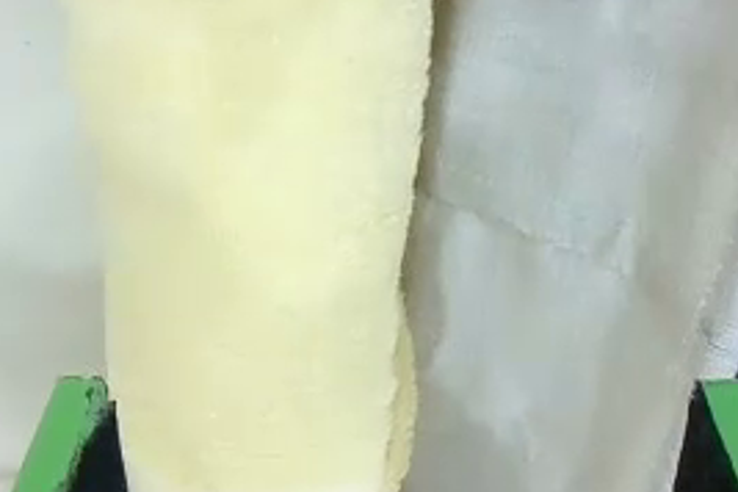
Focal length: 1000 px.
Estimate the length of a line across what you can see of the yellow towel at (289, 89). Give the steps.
True size ≈ 7.4 cm
Endpoints: (74, 77), (425, 97)
Apparent size = √((425 − 74)² + (97 − 77)²) = 352 px
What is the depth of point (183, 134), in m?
0.195
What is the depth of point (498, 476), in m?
0.262
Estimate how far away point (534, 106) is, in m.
0.254
